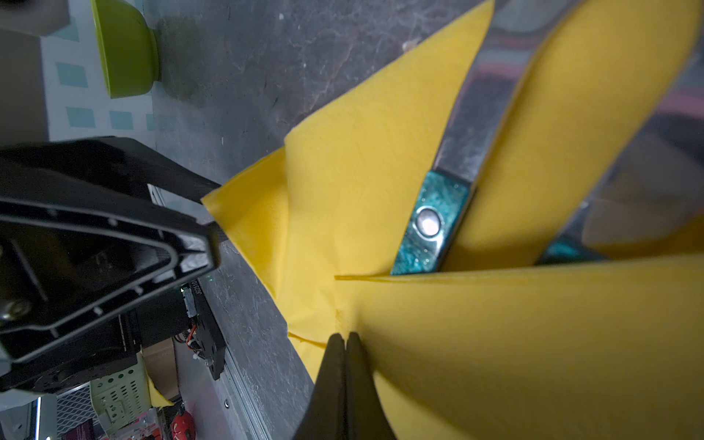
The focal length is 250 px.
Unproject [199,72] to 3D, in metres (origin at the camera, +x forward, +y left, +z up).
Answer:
(0.209, 0.125, 0.110)

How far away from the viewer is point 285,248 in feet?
0.423

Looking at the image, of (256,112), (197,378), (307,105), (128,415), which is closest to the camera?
(307,105)

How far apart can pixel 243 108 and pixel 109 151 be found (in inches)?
2.84

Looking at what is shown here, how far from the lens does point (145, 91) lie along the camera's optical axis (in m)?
0.325

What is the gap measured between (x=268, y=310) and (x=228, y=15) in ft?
0.610

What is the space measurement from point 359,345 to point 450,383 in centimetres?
3.1

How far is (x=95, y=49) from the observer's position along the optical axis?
0.381m

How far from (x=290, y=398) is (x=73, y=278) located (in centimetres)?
14.0

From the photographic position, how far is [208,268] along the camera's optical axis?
9.1 centimetres

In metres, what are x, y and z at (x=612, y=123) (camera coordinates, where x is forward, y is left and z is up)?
(0.044, -0.048, 0.015)

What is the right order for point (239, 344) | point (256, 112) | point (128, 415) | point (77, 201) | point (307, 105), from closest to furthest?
point (77, 201), point (307, 105), point (256, 112), point (239, 344), point (128, 415)

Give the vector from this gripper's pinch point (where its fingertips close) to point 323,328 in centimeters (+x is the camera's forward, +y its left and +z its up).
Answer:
(2.4, 1.0, -0.2)

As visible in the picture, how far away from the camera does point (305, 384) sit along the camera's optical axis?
152 mm

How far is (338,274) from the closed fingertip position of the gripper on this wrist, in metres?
0.027

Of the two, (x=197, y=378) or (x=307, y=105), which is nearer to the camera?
(x=307, y=105)

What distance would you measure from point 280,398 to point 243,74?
21.3 cm

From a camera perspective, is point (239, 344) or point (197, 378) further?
point (197, 378)

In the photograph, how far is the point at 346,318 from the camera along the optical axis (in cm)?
10.0

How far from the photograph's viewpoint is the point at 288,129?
0.126 metres

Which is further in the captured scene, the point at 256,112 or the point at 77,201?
the point at 256,112

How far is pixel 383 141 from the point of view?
79mm

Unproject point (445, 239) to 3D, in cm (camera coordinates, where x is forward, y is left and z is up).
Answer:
(6.3, -2.5, -0.7)

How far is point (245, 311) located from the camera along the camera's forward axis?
211 millimetres

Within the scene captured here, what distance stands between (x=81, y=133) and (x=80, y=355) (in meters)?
0.363

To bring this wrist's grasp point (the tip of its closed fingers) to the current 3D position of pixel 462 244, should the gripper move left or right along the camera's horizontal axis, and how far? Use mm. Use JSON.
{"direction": "right", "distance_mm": 31}

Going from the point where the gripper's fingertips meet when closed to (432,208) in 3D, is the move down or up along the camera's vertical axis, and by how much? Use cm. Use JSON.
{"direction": "up", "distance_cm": 5.1}
